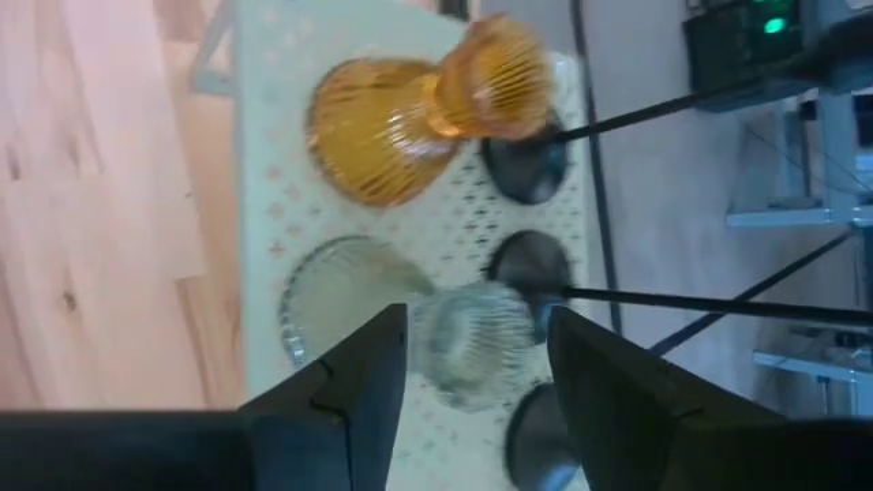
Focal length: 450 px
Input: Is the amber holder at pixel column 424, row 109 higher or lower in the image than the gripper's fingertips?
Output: higher
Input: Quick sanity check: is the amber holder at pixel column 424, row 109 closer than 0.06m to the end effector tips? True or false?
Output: false
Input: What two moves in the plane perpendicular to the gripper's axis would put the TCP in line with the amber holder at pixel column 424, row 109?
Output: left 0.02m / up 0.05m
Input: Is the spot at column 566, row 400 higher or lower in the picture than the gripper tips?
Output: lower
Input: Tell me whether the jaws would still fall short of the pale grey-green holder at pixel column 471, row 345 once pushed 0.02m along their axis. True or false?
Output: true
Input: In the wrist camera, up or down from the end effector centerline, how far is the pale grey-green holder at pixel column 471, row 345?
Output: down 0.03m
